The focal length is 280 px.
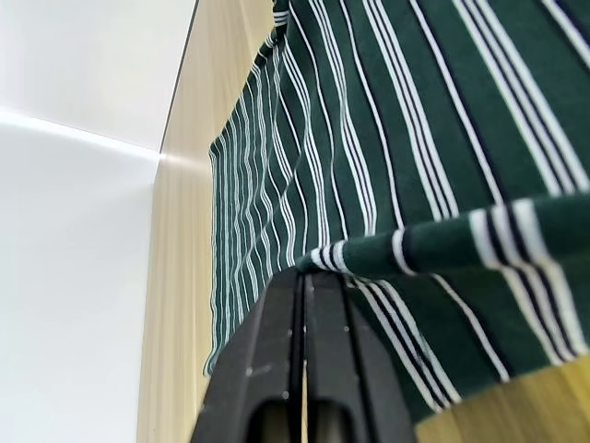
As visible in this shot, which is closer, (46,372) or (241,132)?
(241,132)

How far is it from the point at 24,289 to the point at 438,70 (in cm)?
82.5

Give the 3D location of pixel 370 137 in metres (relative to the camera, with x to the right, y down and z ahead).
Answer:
(0.027, -0.039, 0.107)

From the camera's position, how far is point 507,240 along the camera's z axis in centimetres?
5.9

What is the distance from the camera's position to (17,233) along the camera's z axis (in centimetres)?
62.9

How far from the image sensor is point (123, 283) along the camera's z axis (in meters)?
0.711

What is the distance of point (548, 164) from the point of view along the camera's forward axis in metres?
0.065

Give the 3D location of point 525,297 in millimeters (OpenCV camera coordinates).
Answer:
(51, 13, 63)

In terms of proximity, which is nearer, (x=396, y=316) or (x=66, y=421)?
(x=396, y=316)

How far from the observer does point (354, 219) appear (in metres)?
0.107

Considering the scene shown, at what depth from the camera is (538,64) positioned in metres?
0.067

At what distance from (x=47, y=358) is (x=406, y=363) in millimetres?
738

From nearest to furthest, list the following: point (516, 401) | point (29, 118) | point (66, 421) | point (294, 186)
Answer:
point (516, 401) < point (294, 186) < point (66, 421) < point (29, 118)

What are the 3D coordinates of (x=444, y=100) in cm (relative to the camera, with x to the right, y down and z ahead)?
(4.2, -4.1, 8.2)

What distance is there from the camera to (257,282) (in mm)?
195

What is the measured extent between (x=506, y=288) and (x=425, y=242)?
0.021 meters

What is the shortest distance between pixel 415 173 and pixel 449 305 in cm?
4.1

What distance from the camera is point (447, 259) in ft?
0.216

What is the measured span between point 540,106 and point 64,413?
78.1 cm

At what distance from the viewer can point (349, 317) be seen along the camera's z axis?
0.061 m

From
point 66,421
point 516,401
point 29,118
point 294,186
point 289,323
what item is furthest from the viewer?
point 29,118
